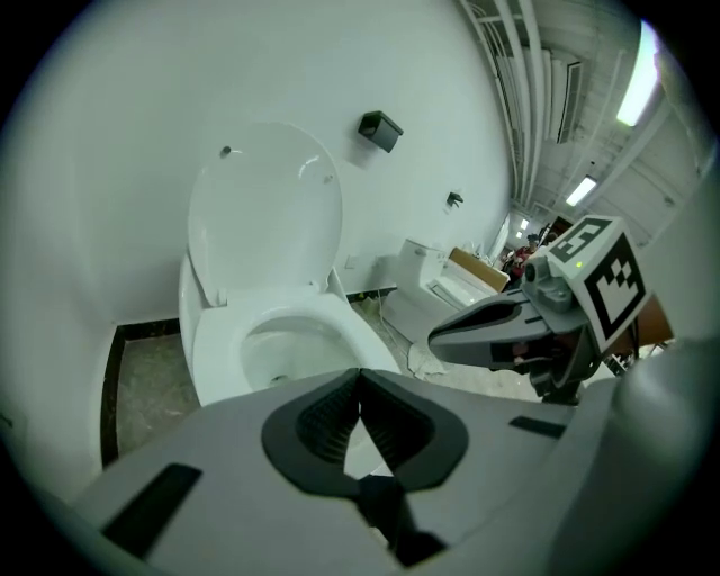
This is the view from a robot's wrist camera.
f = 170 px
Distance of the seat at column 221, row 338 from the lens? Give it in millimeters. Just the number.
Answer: 240
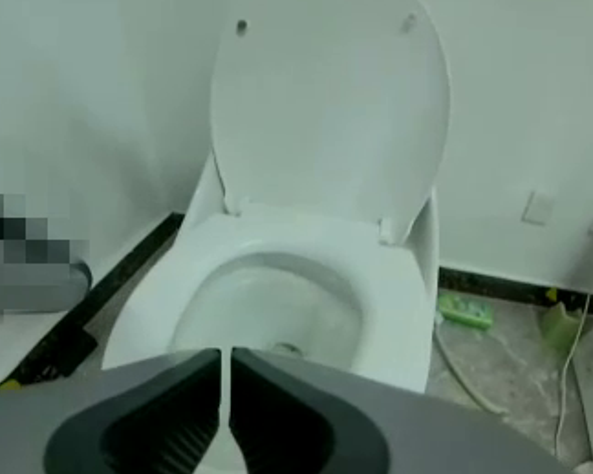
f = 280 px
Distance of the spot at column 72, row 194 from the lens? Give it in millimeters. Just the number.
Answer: 616
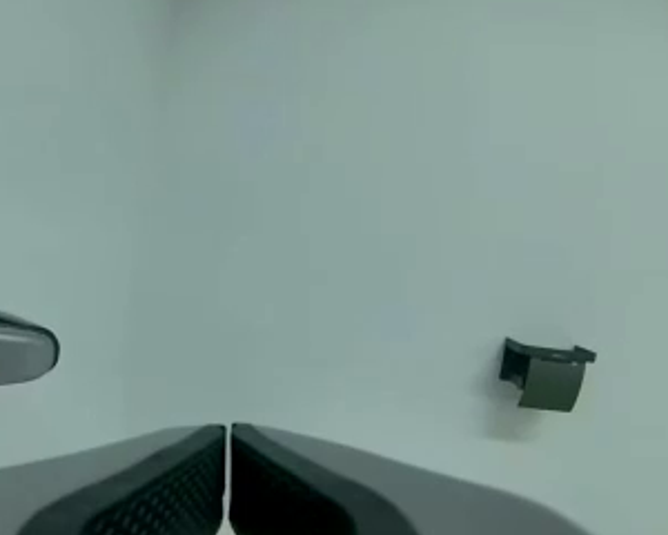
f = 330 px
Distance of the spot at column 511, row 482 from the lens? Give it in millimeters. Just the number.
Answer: 743
